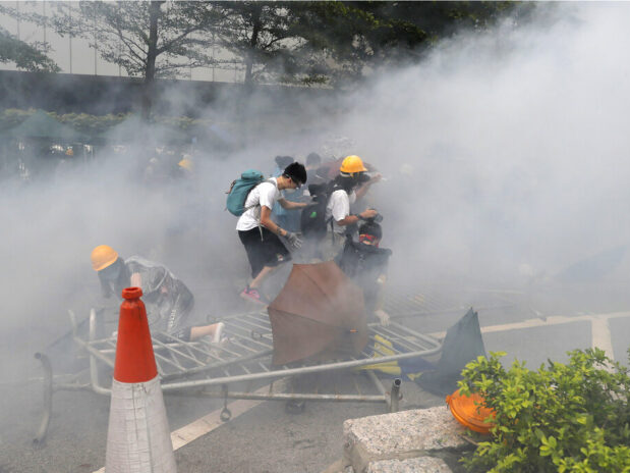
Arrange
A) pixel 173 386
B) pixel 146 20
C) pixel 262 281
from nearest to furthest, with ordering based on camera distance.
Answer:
pixel 173 386
pixel 262 281
pixel 146 20

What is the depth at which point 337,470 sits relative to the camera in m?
2.01

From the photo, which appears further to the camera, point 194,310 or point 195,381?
point 194,310

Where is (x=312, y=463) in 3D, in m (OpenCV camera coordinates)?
(-0.01, 1.05, 2.44)

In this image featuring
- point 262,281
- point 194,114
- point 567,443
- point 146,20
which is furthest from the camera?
point 194,114

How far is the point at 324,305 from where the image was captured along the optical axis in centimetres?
285

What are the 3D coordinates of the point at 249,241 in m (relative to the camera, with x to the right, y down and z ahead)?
(-0.49, 0.03, 3.98)

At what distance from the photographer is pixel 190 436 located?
8.67 feet

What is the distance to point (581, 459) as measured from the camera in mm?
1466

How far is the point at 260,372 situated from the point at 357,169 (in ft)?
6.91

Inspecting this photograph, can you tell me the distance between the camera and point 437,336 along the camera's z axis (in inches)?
162

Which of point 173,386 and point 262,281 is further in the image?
point 262,281

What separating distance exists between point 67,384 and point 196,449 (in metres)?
0.80

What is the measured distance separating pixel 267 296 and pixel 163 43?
4.10 meters

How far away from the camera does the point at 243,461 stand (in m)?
2.46

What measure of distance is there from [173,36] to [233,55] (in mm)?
880

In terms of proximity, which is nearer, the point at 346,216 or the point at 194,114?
the point at 346,216

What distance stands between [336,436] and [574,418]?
1.39 metres

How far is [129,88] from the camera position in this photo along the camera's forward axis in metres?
7.18

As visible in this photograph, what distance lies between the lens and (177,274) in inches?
225

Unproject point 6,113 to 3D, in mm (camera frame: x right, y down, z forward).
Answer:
(-4231, -1682, 7226)

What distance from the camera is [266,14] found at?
733 cm

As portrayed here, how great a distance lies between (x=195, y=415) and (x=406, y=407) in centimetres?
118
